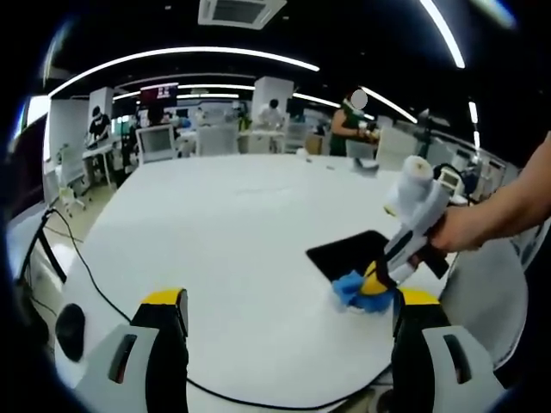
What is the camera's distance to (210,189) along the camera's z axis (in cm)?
58.2

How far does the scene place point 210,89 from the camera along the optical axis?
14.693 feet

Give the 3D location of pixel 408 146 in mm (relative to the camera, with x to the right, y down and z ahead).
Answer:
(1156, -599, 1365)

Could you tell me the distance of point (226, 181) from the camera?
0.657 m

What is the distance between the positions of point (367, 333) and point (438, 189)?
0.208m

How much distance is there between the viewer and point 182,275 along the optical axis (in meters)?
0.254

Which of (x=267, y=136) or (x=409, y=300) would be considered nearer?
(x=409, y=300)

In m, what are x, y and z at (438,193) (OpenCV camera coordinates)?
(0.167, -0.019, 0.148)

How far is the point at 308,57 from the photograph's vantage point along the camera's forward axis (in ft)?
11.055

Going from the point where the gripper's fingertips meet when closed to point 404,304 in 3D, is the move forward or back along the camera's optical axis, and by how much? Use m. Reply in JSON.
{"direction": "back", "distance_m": 0.049}

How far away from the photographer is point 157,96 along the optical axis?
1.787 m

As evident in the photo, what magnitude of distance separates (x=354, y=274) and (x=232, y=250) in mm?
223

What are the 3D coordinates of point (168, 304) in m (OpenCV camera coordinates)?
(-0.065, 0.052, 0.075)

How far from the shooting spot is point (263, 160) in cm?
103.5

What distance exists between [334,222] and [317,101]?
5.844 metres

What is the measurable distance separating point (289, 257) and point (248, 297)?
11.6 centimetres

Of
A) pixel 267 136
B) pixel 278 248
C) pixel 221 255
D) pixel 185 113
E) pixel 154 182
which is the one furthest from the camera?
pixel 185 113

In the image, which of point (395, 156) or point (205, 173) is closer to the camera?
point (205, 173)

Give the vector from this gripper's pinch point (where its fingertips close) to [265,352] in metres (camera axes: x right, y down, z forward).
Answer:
(-0.022, 0.119, 0.044)

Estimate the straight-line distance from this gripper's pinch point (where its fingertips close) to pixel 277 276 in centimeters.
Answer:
17.4

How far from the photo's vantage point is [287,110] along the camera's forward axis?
12.497 ft

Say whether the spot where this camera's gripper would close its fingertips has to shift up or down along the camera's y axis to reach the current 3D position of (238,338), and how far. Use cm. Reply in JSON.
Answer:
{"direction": "down", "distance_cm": 10.9}

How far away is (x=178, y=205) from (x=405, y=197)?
526 mm

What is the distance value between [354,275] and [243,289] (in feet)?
0.567

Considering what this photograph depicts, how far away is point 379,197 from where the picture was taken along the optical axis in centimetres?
70.0

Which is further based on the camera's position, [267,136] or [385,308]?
[267,136]

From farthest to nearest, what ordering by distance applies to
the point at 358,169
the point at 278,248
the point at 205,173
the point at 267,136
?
the point at 267,136 → the point at 358,169 → the point at 205,173 → the point at 278,248
